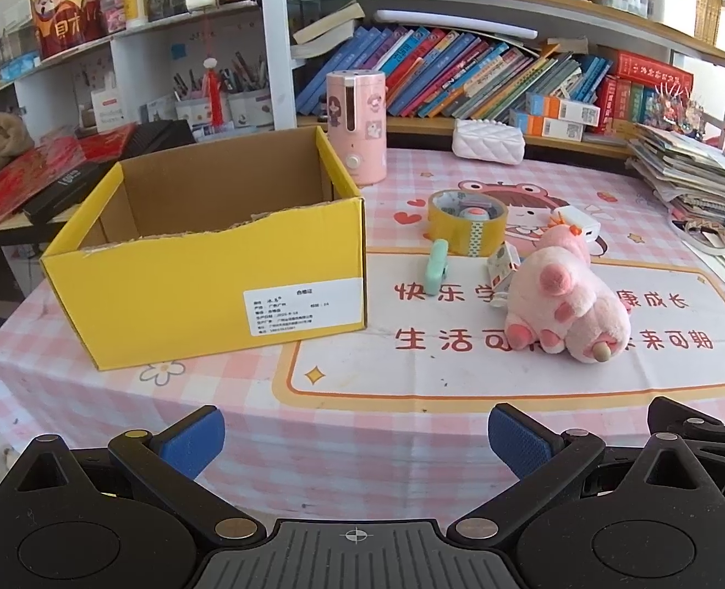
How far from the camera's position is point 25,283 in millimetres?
1131

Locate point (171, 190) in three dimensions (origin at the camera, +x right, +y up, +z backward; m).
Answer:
(-0.221, 0.123, -0.430)

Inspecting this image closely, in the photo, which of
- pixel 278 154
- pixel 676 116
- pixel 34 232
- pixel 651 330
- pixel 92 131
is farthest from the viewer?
pixel 92 131

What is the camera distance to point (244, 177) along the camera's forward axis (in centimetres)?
44.8

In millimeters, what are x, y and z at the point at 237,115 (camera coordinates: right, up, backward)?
(-289, 420, -864)

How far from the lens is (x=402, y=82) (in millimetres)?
726

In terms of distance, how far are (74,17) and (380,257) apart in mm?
948

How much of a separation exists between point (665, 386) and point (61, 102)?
58.75 inches

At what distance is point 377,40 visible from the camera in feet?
2.239

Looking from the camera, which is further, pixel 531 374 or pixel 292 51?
pixel 292 51

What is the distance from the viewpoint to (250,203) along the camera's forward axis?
468 mm

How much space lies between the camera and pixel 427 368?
302 millimetres

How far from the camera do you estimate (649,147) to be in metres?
0.560

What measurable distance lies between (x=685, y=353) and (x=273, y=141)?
0.483 meters

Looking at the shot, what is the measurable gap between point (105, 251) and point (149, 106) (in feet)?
2.618

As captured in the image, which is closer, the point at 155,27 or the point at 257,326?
the point at 257,326

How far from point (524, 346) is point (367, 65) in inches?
25.43

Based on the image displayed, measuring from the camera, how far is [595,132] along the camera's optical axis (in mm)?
706

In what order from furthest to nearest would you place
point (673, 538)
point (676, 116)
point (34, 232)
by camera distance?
1. point (676, 116)
2. point (34, 232)
3. point (673, 538)

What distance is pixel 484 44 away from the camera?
2.158ft

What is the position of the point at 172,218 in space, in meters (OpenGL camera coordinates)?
(-0.227, 0.092, -0.450)

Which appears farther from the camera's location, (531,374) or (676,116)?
(676,116)

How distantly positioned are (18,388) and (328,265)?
37.8cm
